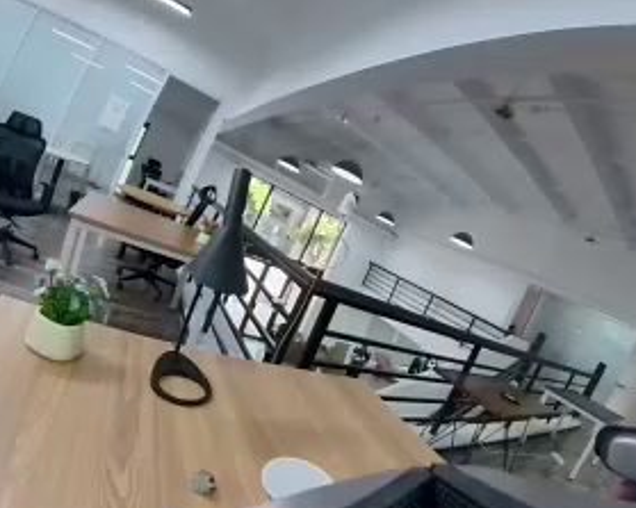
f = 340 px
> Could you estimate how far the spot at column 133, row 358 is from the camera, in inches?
32.5 inches
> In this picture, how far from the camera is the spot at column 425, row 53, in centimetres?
144.0 centimetres
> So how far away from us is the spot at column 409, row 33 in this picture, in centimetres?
171.4 centimetres
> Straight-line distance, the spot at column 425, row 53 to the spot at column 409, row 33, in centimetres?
40.4 centimetres
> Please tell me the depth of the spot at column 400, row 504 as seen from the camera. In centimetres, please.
7.9 centimetres
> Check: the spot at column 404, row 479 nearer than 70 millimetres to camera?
no
